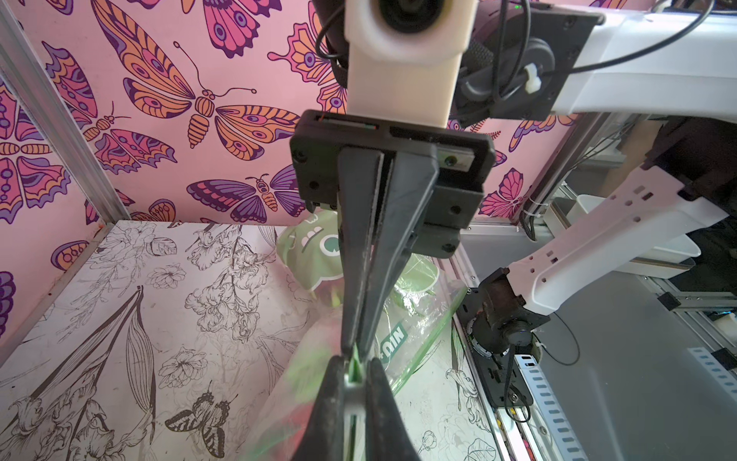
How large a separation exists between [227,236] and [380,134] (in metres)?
0.54

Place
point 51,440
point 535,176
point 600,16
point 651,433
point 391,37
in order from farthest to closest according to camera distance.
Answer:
point 535,176, point 651,433, point 51,440, point 600,16, point 391,37

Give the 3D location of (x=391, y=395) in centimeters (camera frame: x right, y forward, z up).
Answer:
(1.0, 7.5, -4.6)

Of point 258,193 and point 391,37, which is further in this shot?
point 258,193

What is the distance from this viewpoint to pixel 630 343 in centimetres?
51.3

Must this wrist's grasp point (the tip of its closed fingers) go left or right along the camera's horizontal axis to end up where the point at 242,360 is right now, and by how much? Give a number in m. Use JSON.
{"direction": "left", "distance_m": 0.181}

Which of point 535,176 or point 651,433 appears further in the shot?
point 535,176

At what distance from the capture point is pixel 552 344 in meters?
0.49

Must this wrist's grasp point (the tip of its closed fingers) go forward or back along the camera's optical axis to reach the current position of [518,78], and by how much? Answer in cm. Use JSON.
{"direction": "forward", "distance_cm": 6.8}

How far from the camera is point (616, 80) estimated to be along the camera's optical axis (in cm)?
18.4

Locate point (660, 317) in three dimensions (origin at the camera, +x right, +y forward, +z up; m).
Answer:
(0.669, 0.566, -0.189)

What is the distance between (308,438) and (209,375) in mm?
421

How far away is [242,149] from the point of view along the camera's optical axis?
532 millimetres

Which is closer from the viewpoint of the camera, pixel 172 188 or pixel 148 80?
pixel 148 80

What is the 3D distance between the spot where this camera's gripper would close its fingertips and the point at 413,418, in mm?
370

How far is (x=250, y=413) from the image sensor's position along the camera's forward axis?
1.192 ft

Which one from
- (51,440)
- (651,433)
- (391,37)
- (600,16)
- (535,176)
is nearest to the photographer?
(391,37)

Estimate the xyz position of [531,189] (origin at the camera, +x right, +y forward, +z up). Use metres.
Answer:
(0.458, 0.673, 0.087)

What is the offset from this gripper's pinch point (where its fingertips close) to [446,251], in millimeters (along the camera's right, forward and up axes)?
(55, 64, 36)

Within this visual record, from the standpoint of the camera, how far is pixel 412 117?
0.13 m

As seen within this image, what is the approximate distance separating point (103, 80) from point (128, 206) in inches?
10.52

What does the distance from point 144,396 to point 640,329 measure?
2.976 ft

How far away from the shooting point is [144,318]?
432 millimetres

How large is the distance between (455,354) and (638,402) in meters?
0.32

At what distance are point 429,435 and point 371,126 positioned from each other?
1.377 ft

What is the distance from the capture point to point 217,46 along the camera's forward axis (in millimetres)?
416

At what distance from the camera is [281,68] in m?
0.44
